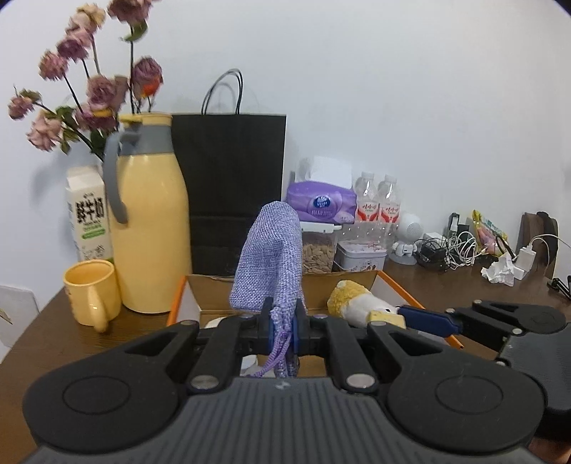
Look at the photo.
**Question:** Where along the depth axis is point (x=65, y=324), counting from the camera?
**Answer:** I'd estimate 312 millimetres.

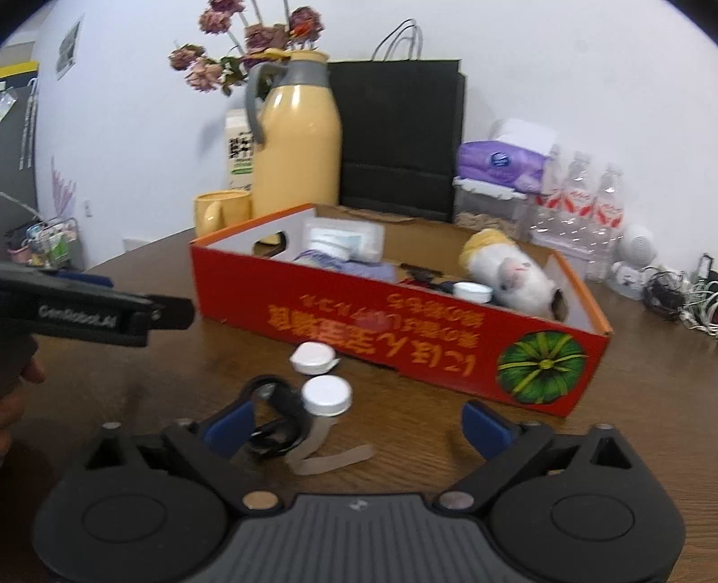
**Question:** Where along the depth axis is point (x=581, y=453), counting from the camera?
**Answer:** I'd estimate 67 millimetres.

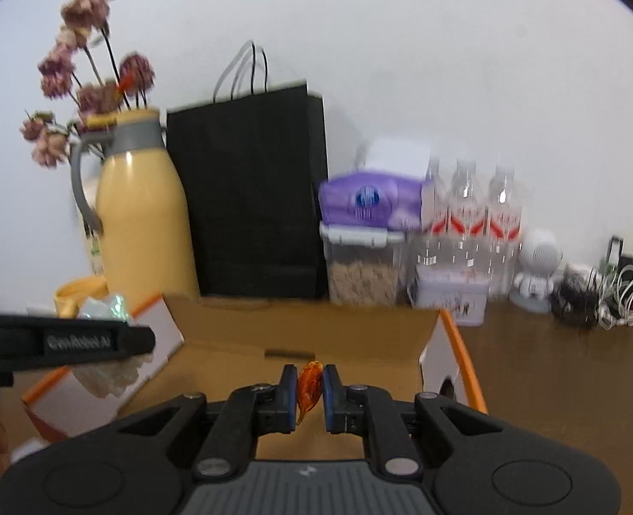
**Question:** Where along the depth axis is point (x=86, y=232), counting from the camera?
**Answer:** I'd estimate 452 millimetres.

